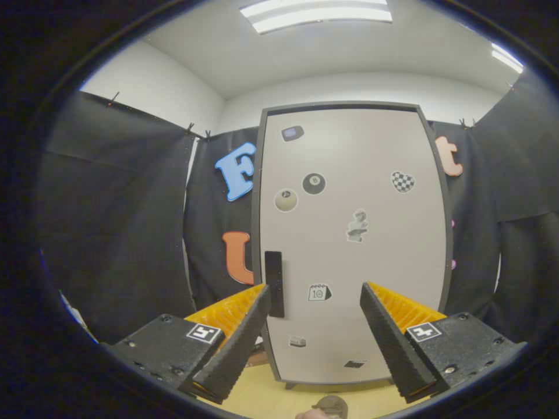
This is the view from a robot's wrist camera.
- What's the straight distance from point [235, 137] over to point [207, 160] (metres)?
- 0.283 metres
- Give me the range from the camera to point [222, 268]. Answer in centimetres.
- 104.5 centimetres
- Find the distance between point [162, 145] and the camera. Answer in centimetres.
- 103.8 centimetres
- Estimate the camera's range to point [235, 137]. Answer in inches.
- 46.7 inches
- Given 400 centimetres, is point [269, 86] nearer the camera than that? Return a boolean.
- True
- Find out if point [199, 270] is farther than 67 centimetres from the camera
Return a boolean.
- True
